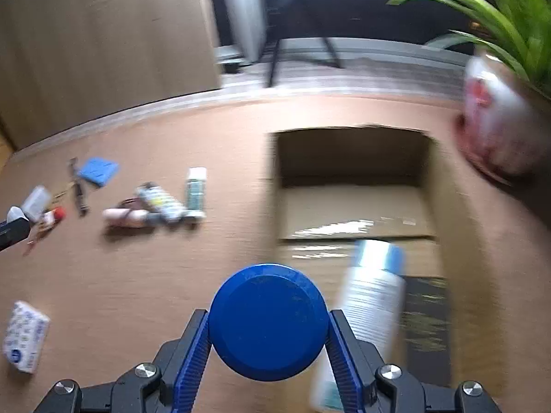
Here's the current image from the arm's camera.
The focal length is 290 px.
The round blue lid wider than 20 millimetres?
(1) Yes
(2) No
1
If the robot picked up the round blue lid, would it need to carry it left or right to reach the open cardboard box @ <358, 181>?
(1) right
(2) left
1
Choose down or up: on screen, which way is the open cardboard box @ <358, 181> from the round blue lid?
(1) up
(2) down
1
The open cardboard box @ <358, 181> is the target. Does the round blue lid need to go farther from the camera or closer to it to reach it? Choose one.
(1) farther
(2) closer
1
